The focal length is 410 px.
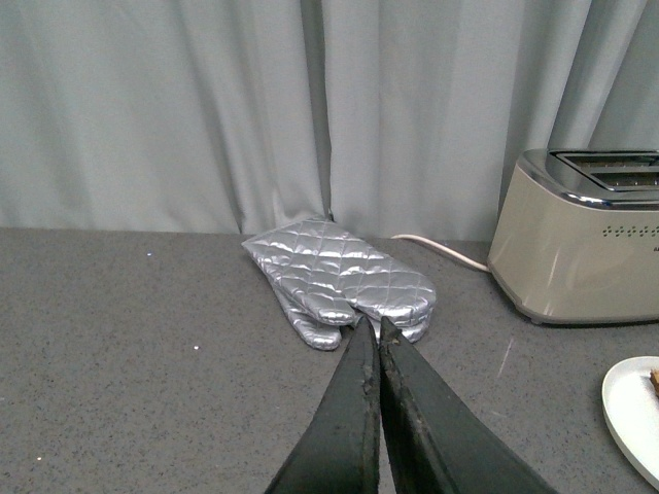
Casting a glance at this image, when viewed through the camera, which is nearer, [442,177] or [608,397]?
[608,397]

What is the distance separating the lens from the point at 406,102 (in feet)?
1.871

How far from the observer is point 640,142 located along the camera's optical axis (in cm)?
60.0

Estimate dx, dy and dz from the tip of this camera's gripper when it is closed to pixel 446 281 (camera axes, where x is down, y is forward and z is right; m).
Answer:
(0.022, 0.492, 0.159)

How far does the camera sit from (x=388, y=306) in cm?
47.4

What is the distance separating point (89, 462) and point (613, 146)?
2.528 ft

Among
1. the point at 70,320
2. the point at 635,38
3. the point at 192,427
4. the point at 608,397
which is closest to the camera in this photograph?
the point at 192,427

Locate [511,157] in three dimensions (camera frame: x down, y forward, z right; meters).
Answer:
(-0.143, 0.613, 0.273)

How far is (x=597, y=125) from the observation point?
1.955ft

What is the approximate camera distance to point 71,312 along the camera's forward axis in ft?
1.683

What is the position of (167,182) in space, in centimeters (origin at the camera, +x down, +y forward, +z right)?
(-11.0, 63.8, -25.2)

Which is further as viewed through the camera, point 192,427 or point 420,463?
point 192,427

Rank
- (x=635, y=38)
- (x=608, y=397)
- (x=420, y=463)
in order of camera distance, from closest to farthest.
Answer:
1. (x=420, y=463)
2. (x=608, y=397)
3. (x=635, y=38)

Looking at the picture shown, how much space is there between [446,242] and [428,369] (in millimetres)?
634

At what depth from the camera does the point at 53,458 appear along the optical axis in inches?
14.02

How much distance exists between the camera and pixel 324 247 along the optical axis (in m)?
0.591

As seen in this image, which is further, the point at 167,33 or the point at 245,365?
the point at 167,33

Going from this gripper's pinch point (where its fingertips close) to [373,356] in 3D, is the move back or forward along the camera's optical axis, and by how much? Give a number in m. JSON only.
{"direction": "back", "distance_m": 0.020}

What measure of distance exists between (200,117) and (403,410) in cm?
58.8

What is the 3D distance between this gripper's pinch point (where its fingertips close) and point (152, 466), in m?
0.342

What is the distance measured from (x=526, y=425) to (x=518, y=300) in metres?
0.168

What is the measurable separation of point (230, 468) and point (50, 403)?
19.8cm

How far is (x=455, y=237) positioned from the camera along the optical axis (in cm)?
68.9

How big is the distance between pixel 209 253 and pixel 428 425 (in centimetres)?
60.6

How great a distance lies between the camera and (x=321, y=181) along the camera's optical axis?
641 mm

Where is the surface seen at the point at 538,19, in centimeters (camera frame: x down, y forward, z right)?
(-29.7, 51.6, 26.5)

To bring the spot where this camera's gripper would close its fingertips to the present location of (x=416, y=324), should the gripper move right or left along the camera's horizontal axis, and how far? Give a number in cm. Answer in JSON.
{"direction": "right", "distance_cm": 9.1}
